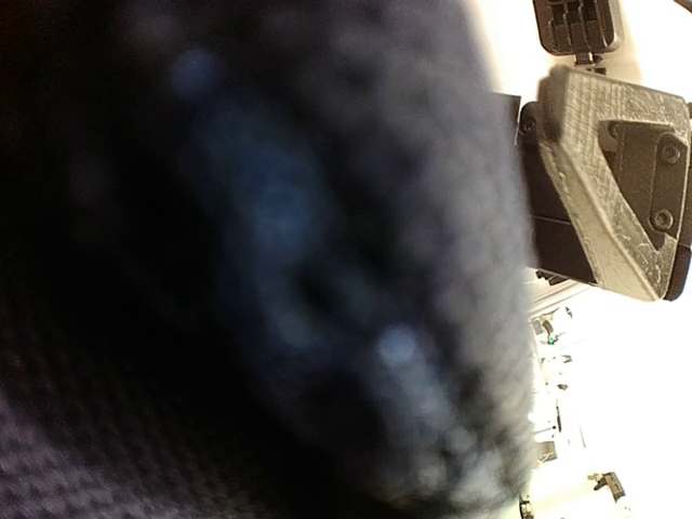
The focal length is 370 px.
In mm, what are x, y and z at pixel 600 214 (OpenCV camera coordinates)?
(61, -9, 70)

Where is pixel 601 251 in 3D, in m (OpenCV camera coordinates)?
(0.067, 0.000, 0.077)

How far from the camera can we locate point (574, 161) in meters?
0.066

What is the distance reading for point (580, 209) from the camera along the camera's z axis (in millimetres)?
71

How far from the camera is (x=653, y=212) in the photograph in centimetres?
8.2

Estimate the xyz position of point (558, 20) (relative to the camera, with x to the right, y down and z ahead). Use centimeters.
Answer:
(9.2, -9.6, 11.2)

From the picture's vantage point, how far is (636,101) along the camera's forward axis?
7.2 cm

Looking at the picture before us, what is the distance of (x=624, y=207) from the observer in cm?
7.2

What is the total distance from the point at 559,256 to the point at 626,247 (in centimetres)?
4.1

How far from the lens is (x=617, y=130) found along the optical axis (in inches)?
3.44

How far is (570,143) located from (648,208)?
0.158 feet

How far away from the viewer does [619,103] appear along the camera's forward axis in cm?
7.0

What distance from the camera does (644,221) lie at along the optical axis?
0.083 meters

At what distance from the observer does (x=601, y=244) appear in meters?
0.075

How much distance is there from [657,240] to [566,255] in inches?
1.39
